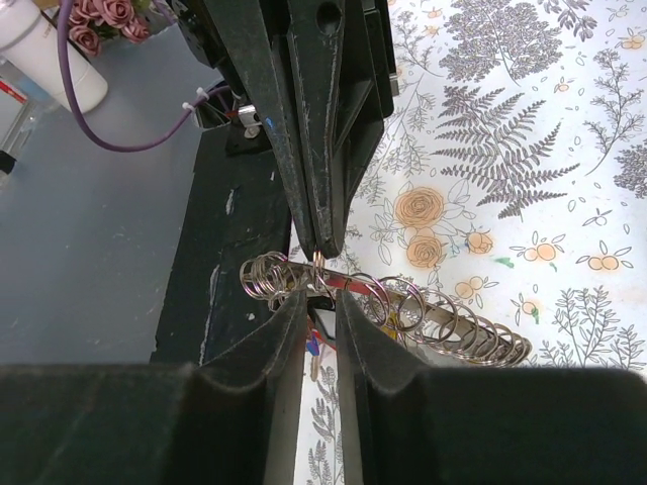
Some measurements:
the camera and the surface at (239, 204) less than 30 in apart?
Yes.
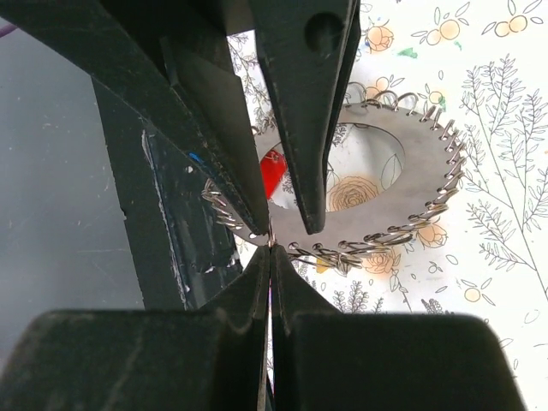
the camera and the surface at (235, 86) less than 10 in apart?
Yes.
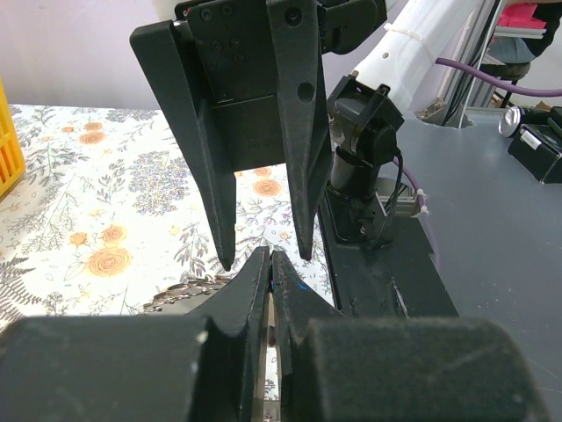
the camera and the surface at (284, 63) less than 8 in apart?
Yes.
